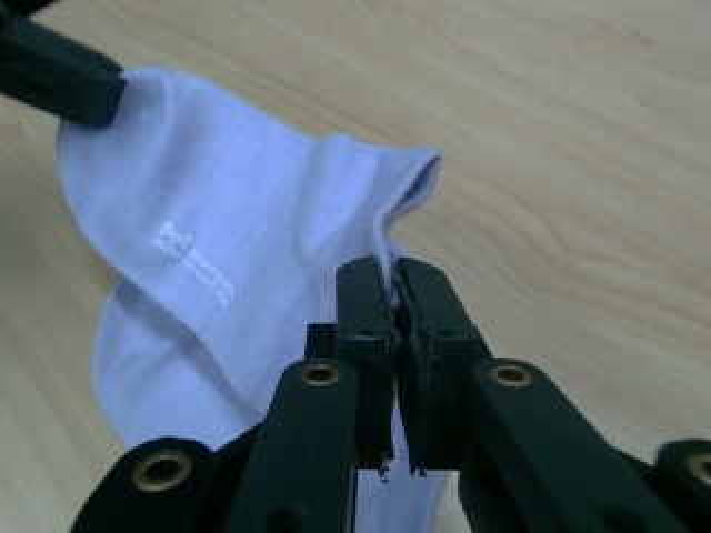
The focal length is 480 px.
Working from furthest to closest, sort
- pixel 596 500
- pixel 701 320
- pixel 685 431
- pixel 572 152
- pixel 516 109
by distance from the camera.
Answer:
pixel 516 109, pixel 572 152, pixel 701 320, pixel 685 431, pixel 596 500

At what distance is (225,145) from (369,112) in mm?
124

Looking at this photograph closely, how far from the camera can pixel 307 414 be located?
2.44 inches

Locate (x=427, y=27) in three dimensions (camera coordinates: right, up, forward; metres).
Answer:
(0.047, 0.157, 0.318)

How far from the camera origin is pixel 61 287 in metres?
0.235

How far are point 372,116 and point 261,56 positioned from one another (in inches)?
4.08

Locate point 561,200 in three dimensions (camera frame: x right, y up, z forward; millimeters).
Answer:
(96, 31, 228)

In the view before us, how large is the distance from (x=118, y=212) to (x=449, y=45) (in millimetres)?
229

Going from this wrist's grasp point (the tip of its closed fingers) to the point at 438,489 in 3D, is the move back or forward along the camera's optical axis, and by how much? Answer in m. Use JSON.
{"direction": "forward", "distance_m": 0.050}

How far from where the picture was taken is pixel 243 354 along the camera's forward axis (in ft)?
0.449

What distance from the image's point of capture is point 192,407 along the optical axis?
0.188m

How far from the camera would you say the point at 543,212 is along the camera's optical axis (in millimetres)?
225

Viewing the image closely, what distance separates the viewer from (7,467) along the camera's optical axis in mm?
188

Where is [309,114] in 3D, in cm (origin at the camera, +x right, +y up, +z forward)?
(-2.7, 9.0, 28.4)

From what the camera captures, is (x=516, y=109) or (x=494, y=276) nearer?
(x=494, y=276)

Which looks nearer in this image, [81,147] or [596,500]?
[596,500]

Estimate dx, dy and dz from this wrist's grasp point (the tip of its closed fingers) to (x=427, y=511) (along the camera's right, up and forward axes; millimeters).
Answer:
(17, -73, 45)

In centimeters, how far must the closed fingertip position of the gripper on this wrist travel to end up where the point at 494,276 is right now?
11.1

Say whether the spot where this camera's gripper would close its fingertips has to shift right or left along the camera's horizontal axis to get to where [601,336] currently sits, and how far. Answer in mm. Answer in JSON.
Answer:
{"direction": "right", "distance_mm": 89}

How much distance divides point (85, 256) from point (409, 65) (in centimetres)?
21.6

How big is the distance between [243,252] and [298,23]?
0.244 m

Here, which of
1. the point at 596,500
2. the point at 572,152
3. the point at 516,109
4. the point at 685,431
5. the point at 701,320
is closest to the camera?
the point at 596,500

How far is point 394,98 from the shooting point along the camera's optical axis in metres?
0.283

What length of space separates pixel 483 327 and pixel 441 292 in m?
0.116

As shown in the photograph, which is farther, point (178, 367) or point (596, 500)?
point (178, 367)

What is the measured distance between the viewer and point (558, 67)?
28.1cm

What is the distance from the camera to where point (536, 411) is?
63 mm
